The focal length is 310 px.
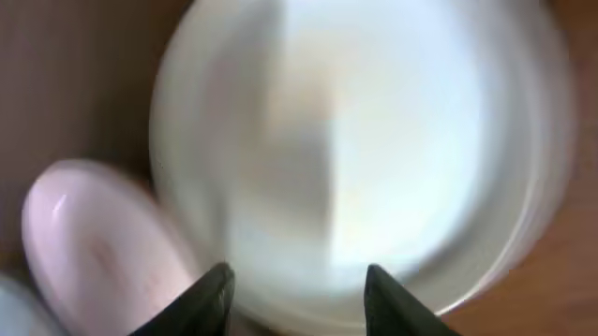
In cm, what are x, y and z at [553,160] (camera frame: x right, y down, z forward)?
(10.7, -0.3, 12.7)

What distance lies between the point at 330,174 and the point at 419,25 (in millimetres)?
85

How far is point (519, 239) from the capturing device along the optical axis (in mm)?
137

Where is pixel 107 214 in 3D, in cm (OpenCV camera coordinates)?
(-15.5, 3.8, 24.3)

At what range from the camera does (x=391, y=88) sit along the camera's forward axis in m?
0.149

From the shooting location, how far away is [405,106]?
14.8 cm

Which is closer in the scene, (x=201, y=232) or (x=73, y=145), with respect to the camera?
(x=201, y=232)

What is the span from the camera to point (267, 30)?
0.173 metres

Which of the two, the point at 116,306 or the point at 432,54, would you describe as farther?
the point at 116,306

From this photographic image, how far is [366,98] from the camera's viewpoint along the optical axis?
0.156 metres

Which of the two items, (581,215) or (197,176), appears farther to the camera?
(197,176)

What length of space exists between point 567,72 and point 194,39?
19.6 centimetres

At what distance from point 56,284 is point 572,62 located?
1.309 feet

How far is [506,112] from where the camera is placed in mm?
130

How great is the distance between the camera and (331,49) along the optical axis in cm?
15.9

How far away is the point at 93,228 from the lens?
258 mm

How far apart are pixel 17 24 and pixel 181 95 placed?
0.240 meters

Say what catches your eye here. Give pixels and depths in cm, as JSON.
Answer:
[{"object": "pink plate", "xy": [80, 238], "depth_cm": 26.7}, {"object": "cream plate", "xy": [375, 149], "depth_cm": 15.8}]
